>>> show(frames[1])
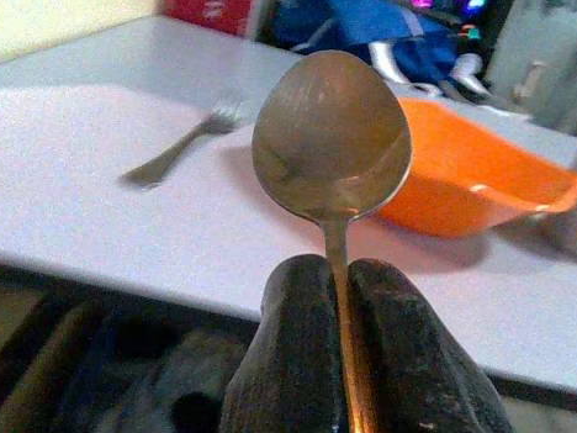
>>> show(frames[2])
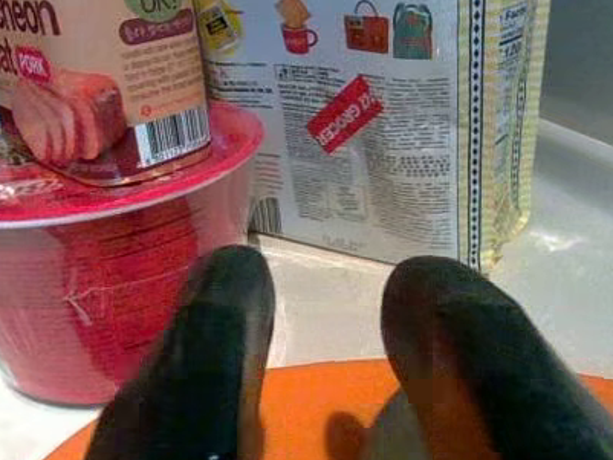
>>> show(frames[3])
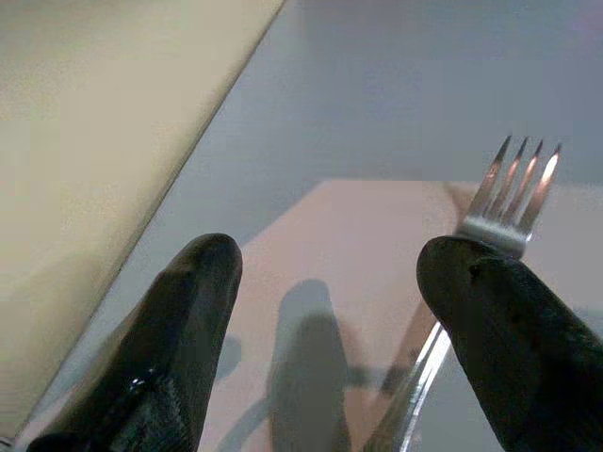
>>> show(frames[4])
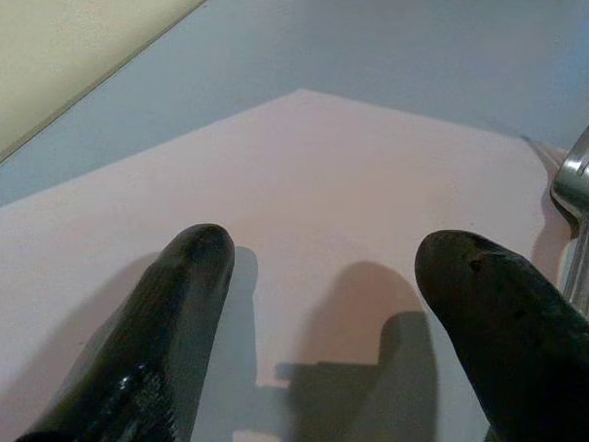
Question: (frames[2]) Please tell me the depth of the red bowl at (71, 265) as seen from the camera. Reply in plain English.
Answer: From the lens, the red bowl at (71, 265) is about 177 millimetres away.

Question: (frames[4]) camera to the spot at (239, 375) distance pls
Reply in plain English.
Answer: The depth of the spot at (239, 375) is 91 millimetres.

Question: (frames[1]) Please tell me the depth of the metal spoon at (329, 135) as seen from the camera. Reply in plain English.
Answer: The depth of the metal spoon at (329, 135) is 130 millimetres.

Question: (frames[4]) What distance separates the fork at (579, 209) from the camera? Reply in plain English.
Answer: The camera's distance to the fork at (579, 209) comes out to 134 millimetres.

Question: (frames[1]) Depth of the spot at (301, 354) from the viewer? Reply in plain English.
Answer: Along the camera's viewing axis, the spot at (301, 354) is 64 millimetres out.

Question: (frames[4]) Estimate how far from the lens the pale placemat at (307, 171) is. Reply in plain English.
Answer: Measured from the camera, the pale placemat at (307, 171) is 137 millimetres away.

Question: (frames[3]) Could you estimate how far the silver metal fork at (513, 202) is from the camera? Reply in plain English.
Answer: The camera sees the silver metal fork at (513, 202) at a depth of 160 millimetres.

